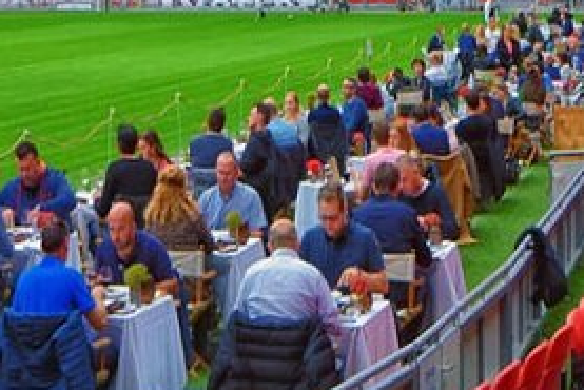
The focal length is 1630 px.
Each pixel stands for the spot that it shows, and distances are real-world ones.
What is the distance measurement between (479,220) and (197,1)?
40510mm

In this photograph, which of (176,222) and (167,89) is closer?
(176,222)

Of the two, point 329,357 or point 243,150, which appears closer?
point 329,357

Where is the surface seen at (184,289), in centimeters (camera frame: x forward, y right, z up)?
(1102, -72, -64)

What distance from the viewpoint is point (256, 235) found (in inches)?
502

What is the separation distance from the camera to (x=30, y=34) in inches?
1722

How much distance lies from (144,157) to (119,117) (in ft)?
39.7

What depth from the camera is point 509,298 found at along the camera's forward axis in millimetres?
10427

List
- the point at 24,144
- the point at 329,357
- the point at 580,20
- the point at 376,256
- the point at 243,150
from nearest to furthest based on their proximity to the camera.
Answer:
the point at 329,357 → the point at 376,256 → the point at 24,144 → the point at 243,150 → the point at 580,20

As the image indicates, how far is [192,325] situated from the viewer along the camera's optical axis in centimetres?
1153

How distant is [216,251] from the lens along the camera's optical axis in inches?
473

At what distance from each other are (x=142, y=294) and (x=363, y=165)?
5095 millimetres

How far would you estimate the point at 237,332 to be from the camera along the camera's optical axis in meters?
8.89

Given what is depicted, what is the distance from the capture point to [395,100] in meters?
21.6

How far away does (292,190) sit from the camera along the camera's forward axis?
1591 centimetres

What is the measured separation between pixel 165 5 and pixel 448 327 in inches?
1935

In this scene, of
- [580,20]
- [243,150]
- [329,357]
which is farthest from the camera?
[580,20]

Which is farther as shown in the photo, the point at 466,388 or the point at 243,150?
the point at 243,150

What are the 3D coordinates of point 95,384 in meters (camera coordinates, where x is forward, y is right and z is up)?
(9.57, -1.14, -1.11)

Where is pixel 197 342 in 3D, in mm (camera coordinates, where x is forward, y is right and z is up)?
(11667, -675, -1050)

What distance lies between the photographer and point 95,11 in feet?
182

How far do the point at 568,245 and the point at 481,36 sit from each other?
50.7 feet

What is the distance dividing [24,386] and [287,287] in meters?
1.59
